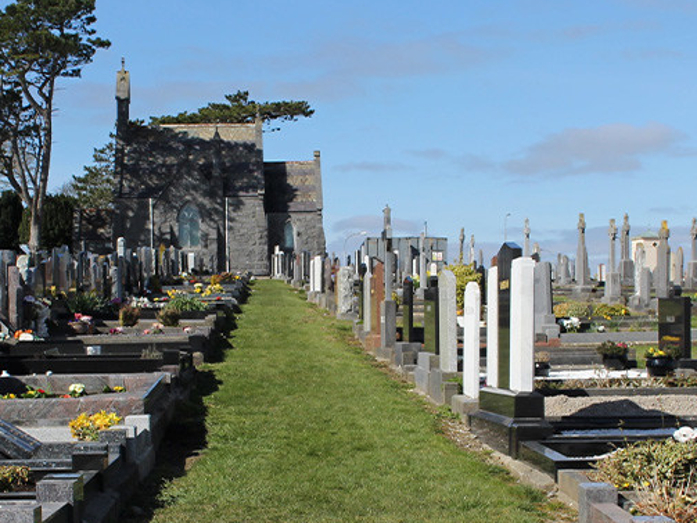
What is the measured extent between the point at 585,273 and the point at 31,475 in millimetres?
30928

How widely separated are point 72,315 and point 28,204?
1434 inches

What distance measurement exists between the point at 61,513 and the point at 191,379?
851cm

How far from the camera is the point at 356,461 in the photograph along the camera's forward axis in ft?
32.9

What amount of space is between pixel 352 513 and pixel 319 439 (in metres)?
3.09

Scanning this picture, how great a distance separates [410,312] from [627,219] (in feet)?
70.8

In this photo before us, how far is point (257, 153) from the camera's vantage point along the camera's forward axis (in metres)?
62.7

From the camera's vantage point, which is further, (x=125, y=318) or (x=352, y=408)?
(x=125, y=318)

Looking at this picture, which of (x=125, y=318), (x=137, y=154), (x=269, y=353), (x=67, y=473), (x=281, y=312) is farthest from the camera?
(x=137, y=154)

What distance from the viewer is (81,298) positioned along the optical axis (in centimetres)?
2298

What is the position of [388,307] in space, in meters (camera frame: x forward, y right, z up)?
(18.44, 0.62, -0.73)

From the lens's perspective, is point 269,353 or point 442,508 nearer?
point 442,508

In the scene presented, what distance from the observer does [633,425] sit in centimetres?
1107

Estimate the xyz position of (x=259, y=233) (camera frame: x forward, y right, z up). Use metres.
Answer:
(61.30, -4.66, 1.41)

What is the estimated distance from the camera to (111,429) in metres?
8.92

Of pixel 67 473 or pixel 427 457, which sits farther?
pixel 427 457

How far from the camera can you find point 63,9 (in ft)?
173

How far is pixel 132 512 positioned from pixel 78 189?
72.7 metres

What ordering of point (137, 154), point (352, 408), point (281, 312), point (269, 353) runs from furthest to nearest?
point (137, 154) → point (281, 312) → point (269, 353) → point (352, 408)

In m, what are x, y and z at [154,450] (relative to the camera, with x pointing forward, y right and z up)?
(10.04, -1.69, -1.64)

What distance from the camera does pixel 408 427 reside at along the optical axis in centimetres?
1184

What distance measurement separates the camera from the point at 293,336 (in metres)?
22.8

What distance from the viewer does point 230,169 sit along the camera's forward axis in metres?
62.1
